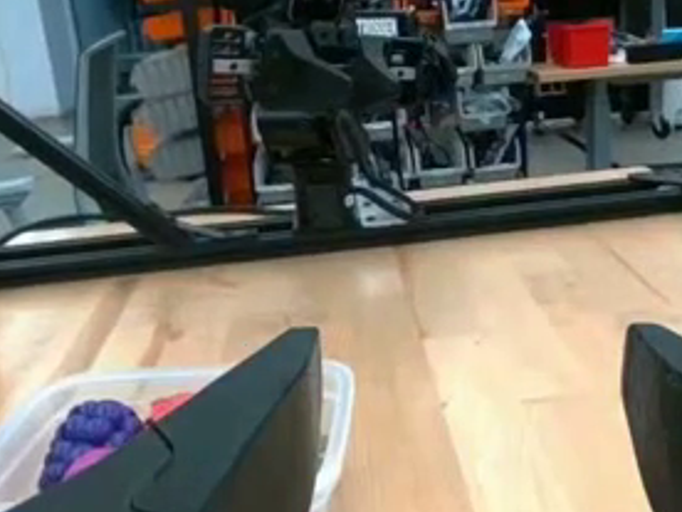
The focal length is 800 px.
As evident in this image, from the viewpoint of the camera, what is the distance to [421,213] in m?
0.778

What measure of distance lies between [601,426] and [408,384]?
12.3cm

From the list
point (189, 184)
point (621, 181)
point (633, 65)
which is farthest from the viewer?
point (189, 184)

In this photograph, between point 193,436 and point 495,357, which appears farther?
point 495,357

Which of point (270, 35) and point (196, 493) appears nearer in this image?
point (196, 493)

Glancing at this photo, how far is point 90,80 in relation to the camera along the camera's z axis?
2.066 metres

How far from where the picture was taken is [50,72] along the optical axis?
4.591 meters

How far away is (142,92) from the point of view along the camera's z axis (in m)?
2.719

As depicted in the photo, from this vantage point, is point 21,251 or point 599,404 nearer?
point 599,404

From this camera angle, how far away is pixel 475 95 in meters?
2.022

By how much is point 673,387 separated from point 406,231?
26.62 inches

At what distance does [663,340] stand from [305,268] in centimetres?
63.3

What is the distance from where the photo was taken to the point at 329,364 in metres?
0.437

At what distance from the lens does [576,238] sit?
724mm

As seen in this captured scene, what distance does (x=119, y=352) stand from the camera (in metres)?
0.599

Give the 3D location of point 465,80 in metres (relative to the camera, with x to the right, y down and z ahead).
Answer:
(0.318, -0.446, 1.995)

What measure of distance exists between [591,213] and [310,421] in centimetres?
71.0

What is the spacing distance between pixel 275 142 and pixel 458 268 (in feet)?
0.665

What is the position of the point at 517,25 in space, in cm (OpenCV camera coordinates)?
(45.3, -58.8, 199.3)

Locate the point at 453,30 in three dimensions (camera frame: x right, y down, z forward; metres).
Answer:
(0.288, -0.573, 1.996)

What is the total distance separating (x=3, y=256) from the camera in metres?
0.795

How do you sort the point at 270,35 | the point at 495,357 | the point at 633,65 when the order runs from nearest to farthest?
1. the point at 495,357
2. the point at 270,35
3. the point at 633,65

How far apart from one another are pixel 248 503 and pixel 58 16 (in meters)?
4.923
